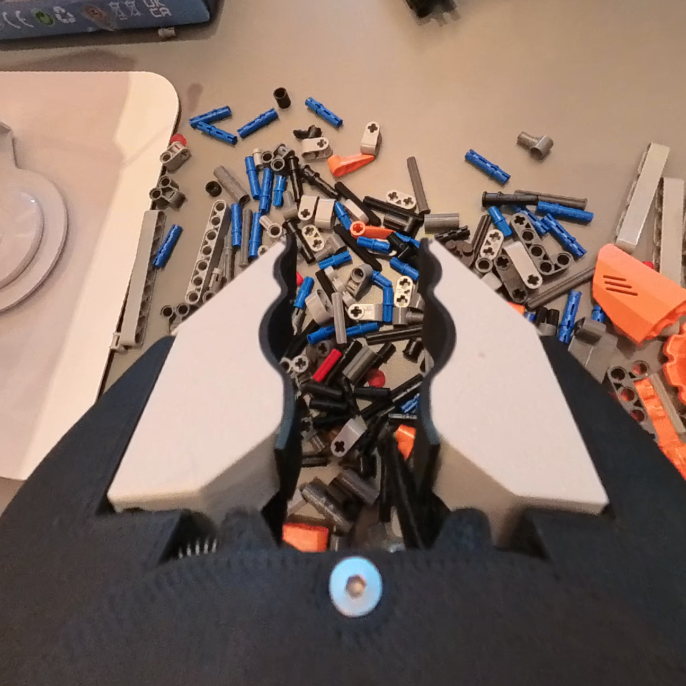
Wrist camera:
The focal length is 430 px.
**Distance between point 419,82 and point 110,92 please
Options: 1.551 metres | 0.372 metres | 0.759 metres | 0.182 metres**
0.182 metres

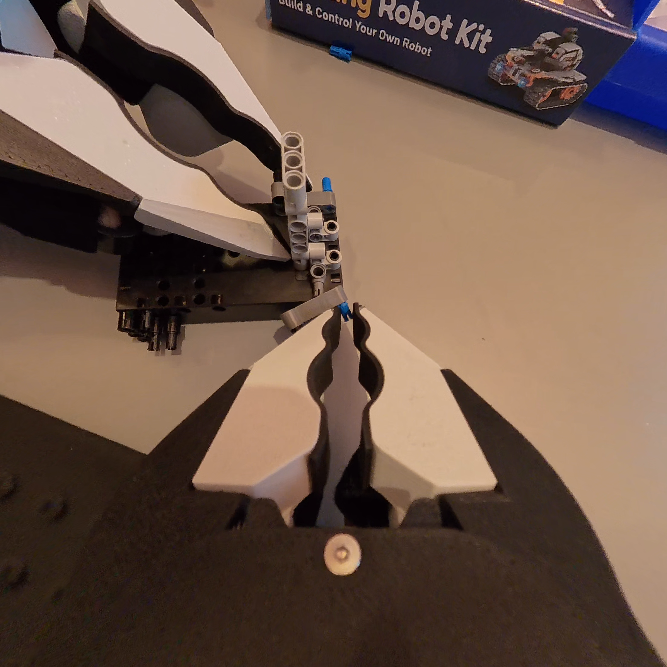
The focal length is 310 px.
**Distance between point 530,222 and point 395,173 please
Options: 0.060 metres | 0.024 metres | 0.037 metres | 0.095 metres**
0.095 metres

